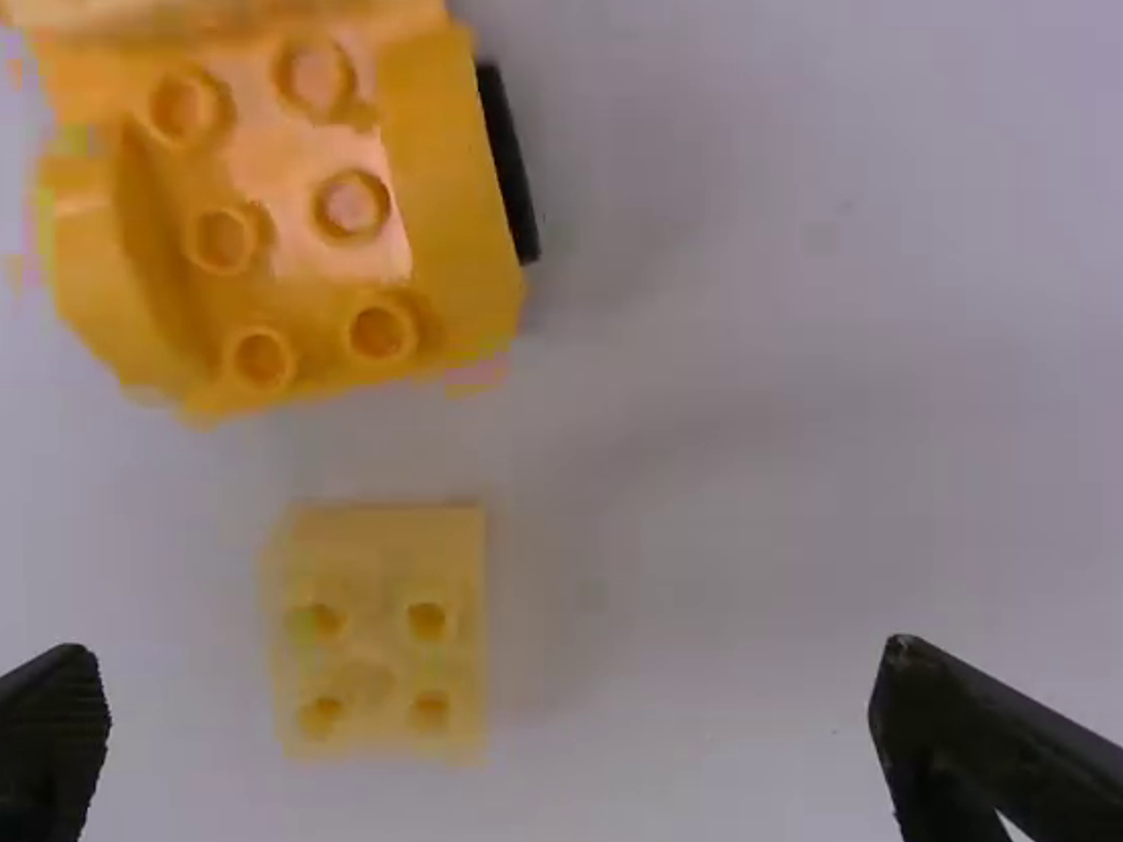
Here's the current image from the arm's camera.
Is the loose pale yellow four-stud brick at [379, 631] too wide to fit between the fingers when they open to 7 centimeters?
(a) Yes
(b) No
Answer:
(b)
Up or down: where is the car in the image relative to the loose pale yellow four-stud brick at [379, 631]?
(a) up
(b) down
Answer:
(a)
Which horizontal direction should the loose pale yellow four-stud brick at [379, 631] be moved so that it is in the centre of the image, not off to one side?
(a) right
(b) left
Answer:
(a)
Would the car have to shift to the right or to the left to be centred horizontally in the shot?
(a) right
(b) left
Answer:
(a)
